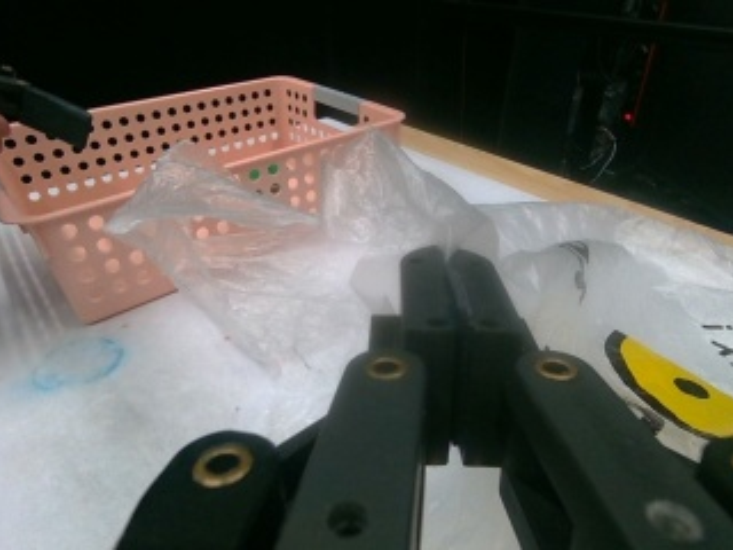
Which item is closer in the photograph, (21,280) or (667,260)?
(667,260)

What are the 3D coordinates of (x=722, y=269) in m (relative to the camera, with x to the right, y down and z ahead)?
(0.220, -0.004, 0.290)

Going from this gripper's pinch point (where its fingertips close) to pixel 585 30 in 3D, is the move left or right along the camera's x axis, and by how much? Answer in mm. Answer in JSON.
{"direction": "right", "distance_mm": 458}

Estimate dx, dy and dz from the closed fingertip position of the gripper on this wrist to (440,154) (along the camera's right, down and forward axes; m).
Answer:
(0.070, -0.146, 0.462)

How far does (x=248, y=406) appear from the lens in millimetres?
268

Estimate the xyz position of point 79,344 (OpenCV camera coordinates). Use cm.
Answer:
(-17.6, 4.3, 31.9)

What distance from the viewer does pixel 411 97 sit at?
143.8cm

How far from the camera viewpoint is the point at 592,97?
5.566ft

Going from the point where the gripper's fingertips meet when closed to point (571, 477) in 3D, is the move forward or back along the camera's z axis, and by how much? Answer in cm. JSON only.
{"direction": "back", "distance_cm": 5.8}

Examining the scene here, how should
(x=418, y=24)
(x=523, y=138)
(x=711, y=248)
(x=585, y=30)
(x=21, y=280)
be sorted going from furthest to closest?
(x=523, y=138) > (x=418, y=24) > (x=585, y=30) > (x=21, y=280) > (x=711, y=248)

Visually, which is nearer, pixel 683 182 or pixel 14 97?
pixel 14 97

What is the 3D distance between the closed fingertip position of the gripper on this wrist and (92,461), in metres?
0.216

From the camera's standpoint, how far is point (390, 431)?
0.059 meters

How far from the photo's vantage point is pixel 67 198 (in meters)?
0.461

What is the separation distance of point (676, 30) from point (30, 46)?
1076 mm

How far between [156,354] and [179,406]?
50 mm

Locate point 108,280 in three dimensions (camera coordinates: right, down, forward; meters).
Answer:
(-0.162, 0.004, 0.326)

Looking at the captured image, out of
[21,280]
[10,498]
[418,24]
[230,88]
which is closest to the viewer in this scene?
[10,498]

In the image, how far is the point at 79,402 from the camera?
28.0cm

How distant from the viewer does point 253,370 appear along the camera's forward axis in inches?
11.45

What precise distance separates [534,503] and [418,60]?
1.477m

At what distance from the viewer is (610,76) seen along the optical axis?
1.711 m

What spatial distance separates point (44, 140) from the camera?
444 millimetres

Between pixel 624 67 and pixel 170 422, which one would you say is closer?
pixel 170 422

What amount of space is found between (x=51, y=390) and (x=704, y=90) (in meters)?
1.834

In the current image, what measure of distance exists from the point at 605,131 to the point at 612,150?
0.074m

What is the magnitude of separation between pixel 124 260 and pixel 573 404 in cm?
32.0
